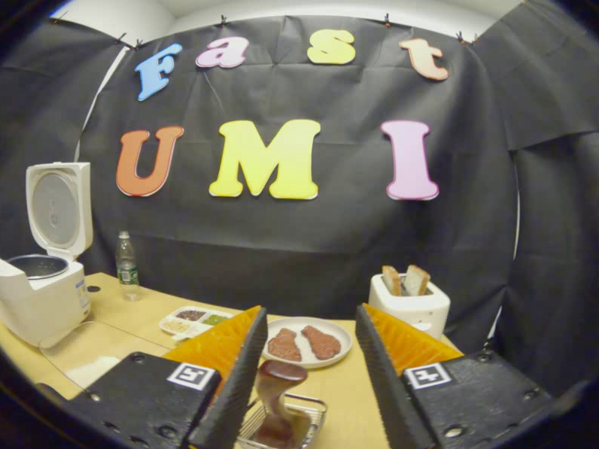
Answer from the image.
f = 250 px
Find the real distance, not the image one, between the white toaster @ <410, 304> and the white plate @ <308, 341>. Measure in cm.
24.8 cm
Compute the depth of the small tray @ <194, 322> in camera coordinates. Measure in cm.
50.3 cm
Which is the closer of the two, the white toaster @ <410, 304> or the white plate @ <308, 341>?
The white toaster
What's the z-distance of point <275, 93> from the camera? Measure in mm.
745 mm
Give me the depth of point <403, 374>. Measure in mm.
63 mm
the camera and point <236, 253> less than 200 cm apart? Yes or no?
Yes
